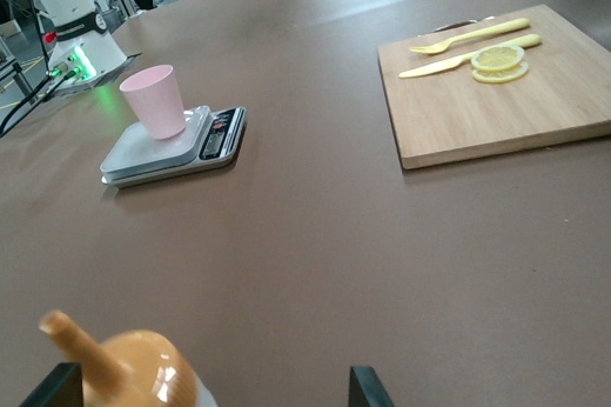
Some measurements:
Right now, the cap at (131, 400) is 0.032 m from the gripper tips.
